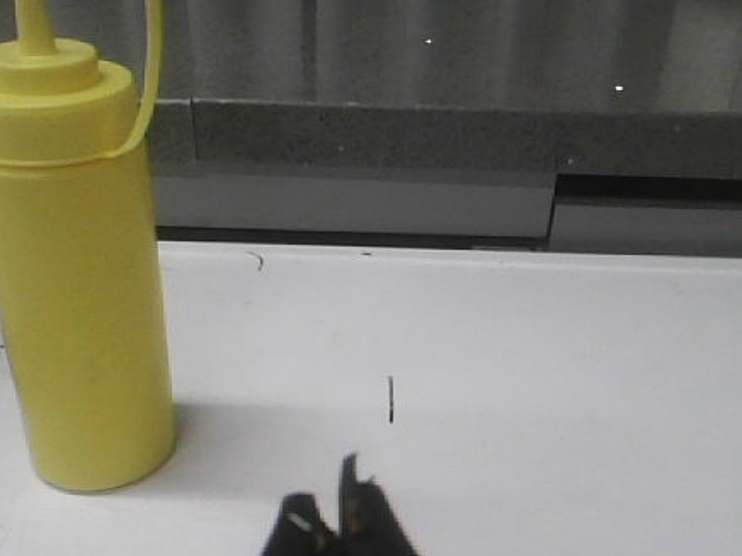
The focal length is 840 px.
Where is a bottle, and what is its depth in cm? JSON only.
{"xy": [50, 119], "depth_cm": 25.4}
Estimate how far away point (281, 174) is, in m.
0.53
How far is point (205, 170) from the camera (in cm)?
52.3
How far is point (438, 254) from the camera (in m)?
0.53
